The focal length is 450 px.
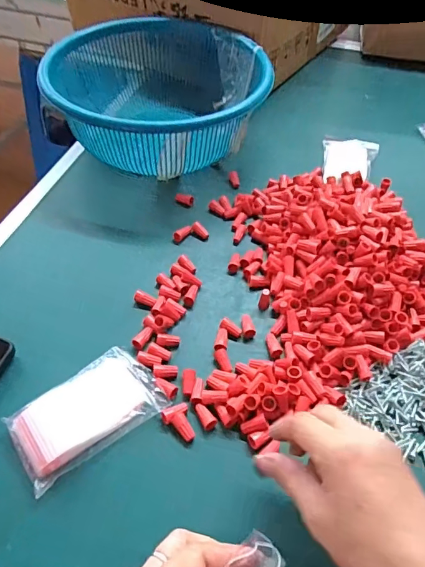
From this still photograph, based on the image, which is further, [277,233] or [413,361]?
[277,233]

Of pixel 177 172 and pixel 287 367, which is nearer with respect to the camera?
pixel 287 367

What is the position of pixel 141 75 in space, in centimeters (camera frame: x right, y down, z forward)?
(-10.9, -32.1, 68.9)

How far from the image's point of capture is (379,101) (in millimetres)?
756

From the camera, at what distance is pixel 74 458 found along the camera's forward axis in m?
0.348

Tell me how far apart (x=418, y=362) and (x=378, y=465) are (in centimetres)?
17.9

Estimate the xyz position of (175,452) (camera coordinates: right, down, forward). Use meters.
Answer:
(-0.030, 0.135, 0.358)

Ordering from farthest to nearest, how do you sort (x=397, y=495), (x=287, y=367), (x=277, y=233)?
(x=277, y=233)
(x=287, y=367)
(x=397, y=495)

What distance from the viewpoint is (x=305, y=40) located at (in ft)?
2.481

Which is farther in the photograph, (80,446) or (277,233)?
(277,233)

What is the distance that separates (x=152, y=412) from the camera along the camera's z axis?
0.373 m

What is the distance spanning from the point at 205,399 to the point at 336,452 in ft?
0.483

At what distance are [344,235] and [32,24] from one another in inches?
37.98

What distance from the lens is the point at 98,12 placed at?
75.0 cm

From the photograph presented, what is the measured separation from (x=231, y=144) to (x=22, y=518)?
0.458 metres

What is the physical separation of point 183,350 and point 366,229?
219 mm

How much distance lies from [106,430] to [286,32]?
0.637 m

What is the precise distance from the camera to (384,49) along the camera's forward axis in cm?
84.6

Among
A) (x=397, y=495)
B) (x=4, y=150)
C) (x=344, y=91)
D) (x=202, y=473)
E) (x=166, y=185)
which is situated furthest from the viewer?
(x=4, y=150)

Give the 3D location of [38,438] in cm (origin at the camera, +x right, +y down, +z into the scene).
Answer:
(-13.5, 12.1, 34.7)

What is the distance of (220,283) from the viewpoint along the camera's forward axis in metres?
0.472

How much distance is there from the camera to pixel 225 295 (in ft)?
1.518

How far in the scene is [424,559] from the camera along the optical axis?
22.7 centimetres
